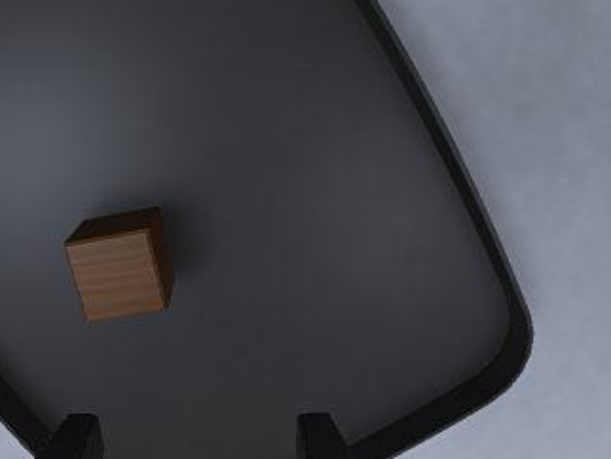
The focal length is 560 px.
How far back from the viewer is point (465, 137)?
0.199 metres

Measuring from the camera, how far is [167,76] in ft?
0.578

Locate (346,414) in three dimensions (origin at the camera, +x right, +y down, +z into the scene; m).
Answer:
(0.018, 0.077, 0.225)

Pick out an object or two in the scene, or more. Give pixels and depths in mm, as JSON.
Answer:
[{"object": "tray", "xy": [247, 156], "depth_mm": 188}, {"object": "cube", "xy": [122, 264], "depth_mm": 165}]

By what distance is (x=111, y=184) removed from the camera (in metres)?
0.184

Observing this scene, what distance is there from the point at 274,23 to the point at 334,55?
0.023 metres

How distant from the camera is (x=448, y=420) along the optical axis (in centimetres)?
21.3

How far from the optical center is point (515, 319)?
0.215 metres

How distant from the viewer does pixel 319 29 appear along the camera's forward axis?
178 mm

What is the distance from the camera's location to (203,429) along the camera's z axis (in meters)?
0.219

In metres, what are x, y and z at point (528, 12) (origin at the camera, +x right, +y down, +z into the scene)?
(0.084, -0.080, 0.187)

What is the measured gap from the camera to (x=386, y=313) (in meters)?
0.212
